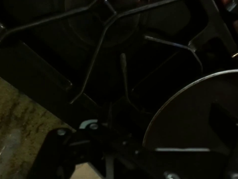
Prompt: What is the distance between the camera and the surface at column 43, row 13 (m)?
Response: 0.24 metres

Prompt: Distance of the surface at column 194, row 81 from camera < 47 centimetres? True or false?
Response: True

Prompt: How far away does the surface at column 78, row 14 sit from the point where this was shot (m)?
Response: 0.19 metres

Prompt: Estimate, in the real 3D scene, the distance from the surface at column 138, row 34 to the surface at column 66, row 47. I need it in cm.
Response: 11 centimetres

